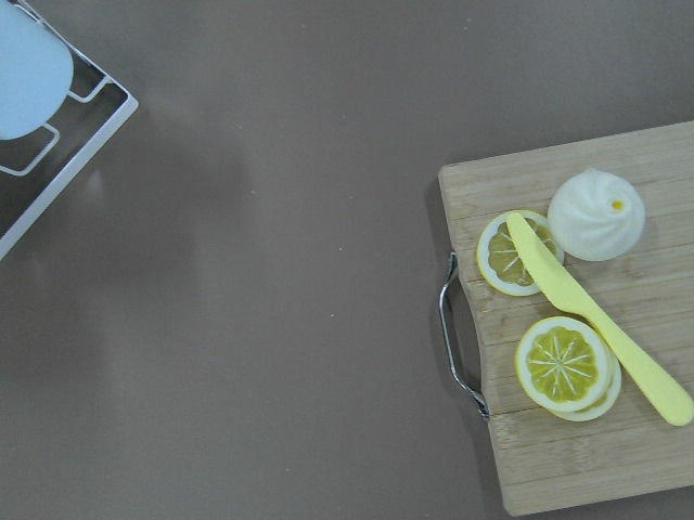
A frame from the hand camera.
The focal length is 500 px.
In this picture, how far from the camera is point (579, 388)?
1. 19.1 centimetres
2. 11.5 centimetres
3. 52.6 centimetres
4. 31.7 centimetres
4
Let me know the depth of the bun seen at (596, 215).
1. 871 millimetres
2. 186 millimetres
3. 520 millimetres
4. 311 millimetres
4
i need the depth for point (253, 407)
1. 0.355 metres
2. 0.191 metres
1
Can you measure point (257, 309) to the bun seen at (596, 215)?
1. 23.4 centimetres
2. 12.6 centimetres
1
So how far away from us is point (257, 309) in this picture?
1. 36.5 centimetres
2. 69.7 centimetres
1
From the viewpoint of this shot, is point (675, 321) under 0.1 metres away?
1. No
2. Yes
1
